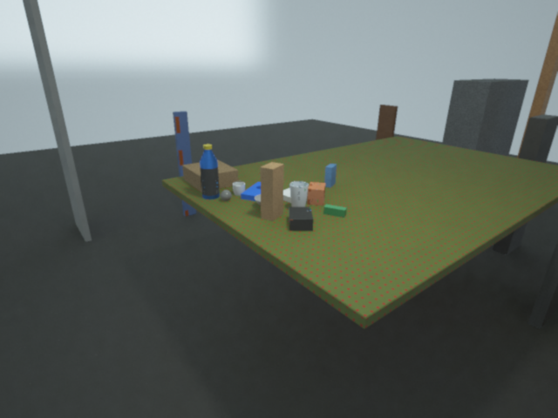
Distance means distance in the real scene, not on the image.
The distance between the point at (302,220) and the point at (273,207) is 11.2 centimeters.
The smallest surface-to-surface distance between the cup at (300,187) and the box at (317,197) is 2.5 centimeters.
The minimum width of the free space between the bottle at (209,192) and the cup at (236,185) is 5.1 centimeters.
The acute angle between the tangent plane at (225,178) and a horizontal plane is 90°.
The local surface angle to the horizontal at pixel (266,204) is 90°.
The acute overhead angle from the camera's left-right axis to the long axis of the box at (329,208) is 25°.
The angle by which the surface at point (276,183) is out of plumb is 0°.
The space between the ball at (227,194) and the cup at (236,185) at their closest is 3.9 centimeters.
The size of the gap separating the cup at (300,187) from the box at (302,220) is 4.6 centimeters.
